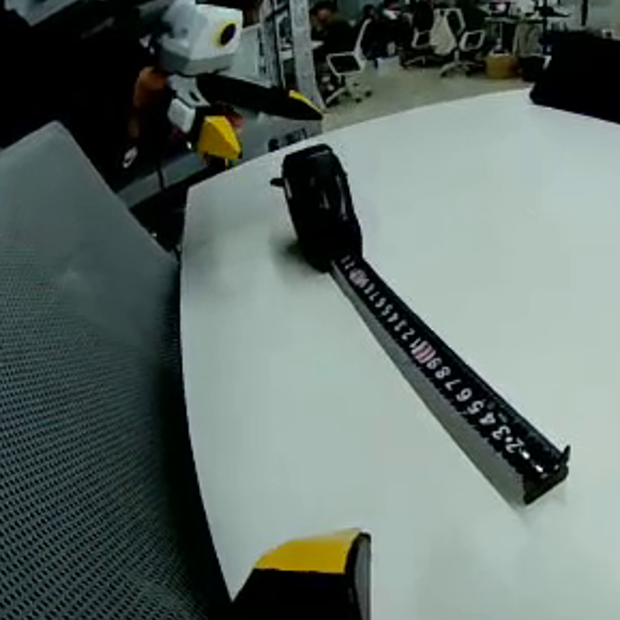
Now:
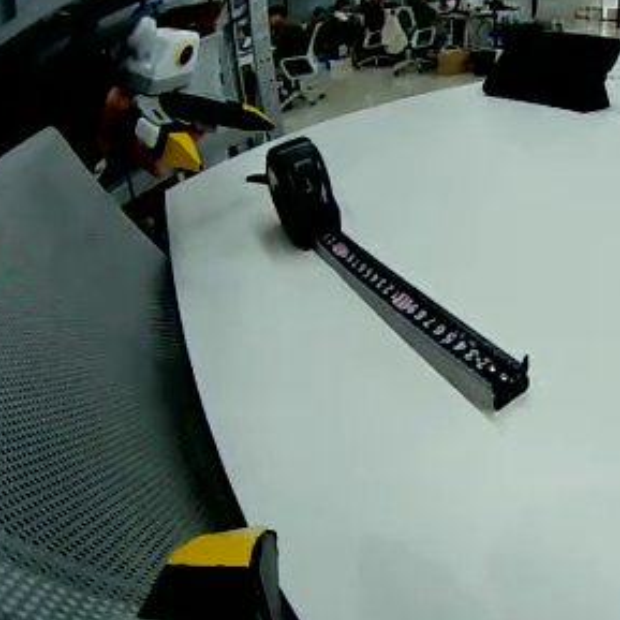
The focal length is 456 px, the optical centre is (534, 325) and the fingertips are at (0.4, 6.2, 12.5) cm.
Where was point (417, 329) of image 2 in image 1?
[437, 390]
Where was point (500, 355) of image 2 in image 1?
[536, 437]
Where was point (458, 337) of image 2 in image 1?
[485, 408]
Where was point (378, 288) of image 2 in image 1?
[397, 331]
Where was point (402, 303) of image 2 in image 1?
[422, 354]
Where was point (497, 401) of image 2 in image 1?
[528, 495]
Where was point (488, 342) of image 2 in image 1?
[521, 418]
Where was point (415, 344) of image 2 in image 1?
[435, 408]
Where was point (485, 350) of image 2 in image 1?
[518, 429]
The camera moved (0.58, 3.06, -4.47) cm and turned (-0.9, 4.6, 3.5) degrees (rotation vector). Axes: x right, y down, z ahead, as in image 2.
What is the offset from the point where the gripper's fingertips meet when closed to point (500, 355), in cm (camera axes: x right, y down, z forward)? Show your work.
Match in image 1: (536, 437)
Lens distortion: small
With the camera's turn undone = (536, 437) rotated by (0.9, -4.6, -3.5) degrees = (506, 430)
Shift in y = 430 - 355 = 75 px
Pixels from centre = 430 - 325 = 105 px
Depth = (focal length * move down - pixels from centre * move ahead) / shift = (456 * 3.06 - 105 * (-4.47)) / 75 = (1395.36 - (-469.35)) / 75 = 1864.71 / 75 = 24.9 cm
Right of the camera = (x - centre x) * depth / focal length = (500 - 534) * 24.9 / 456 = -1.9 cm
Down from the camera = (y - centre y) * depth / focal length = (355 - 325) * 24.9 / 456 = 1.6 cm
Offset = (right, down, depth) - fingertips = (-1.9, 1.6, 24.9) - (0.4, 6.2, 12.5) = (-2.3, -4.6, 12.4) cm
Between the fingers? no
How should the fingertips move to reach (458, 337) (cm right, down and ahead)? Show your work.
Match in image 1: (485, 408)
Lens distortion: small
With the camera's turn undone = (485, 408) rotated by (0.9, -4.6, -3.5) degrees = (453, 406)
Shift in y = 406 - 337 = 69 px
Pixels from centre = 406 - 325 = 81 px
Depth = (focal length * move down - pixels from centre * move ahead) / shift = (456 * 3.06 - 81 * (-4.47)) / 69 = (1395.36 - (-362.07)) / 69 = 1757.43 / 69 = 25.5 cm
Right of the camera = (x - centre x) * depth / focal length = (458 - 534) * 25.5 / 456 = -4.2 cm
Down from the camera = (y - centre y) * depth / focal length = (337 - 325) * 25.5 / 456 = 0.7 cm
Offset = (right, down, depth) - fingertips = (-4.2, 0.7, 25.5) - (0.4, 6.2, 12.5) = (-4.6, -5.5, 13.0) cm
Between the fingers? no
